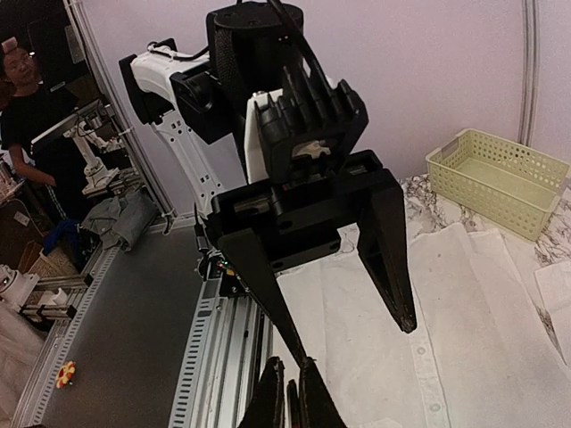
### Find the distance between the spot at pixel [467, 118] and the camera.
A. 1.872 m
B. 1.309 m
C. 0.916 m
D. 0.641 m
D. 0.641 m

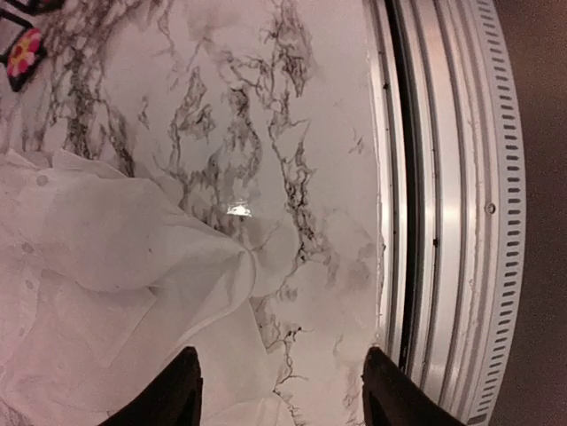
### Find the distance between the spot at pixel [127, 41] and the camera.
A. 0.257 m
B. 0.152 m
A. 0.257 m

